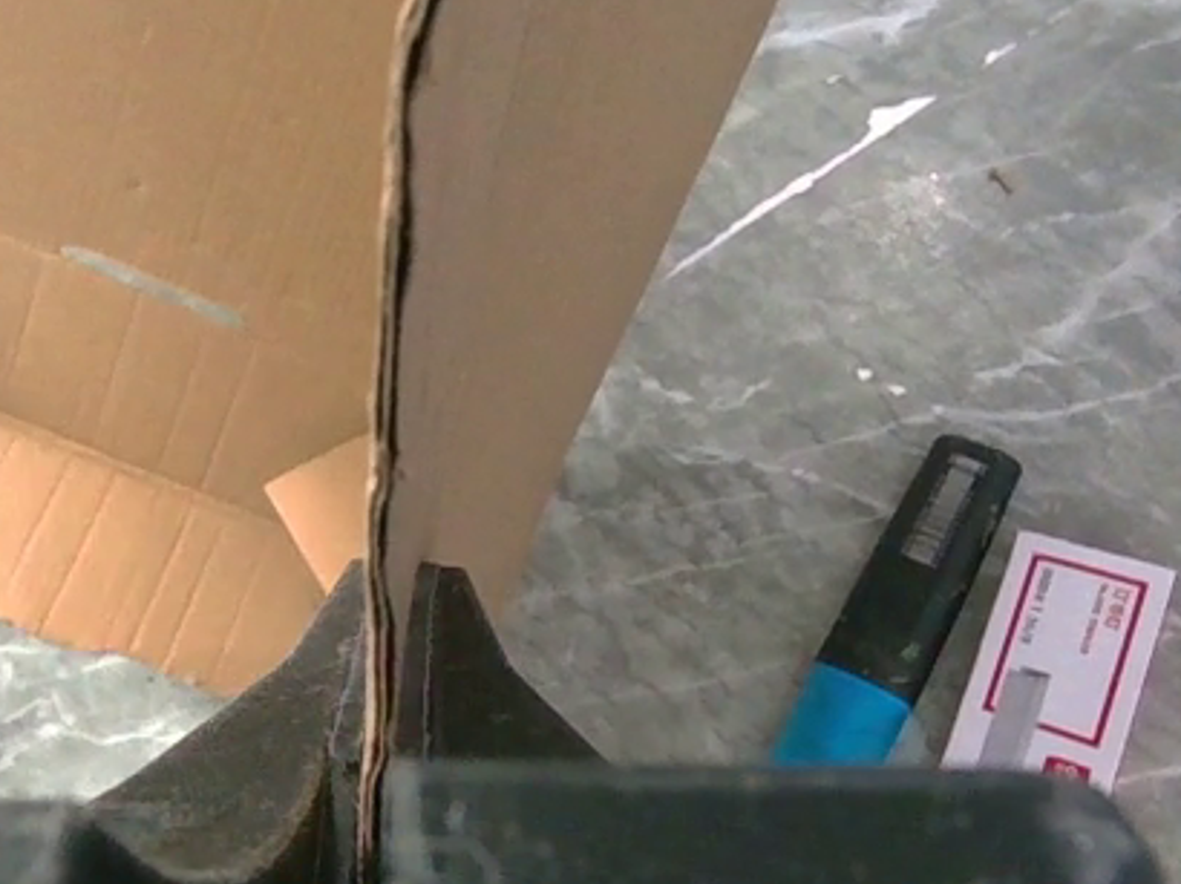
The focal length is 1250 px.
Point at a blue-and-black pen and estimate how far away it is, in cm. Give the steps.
Location: (894, 623)
Opposite edges: (854, 589), (946, 635)
Span in the image = √((946 - 854)² + (635 - 589)²) = 103 px
True span ≈ 2.5 cm
Depth = focal length × true span / span in the image = 1250 × 2.5 / 103 = 30.3 cm
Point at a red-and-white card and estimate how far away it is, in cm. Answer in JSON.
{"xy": [1047, 709], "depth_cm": 30.1}
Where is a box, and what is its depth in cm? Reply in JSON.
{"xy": [266, 33], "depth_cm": 34.1}
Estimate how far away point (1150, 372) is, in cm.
33.7
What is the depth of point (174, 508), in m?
0.402
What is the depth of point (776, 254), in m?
0.399
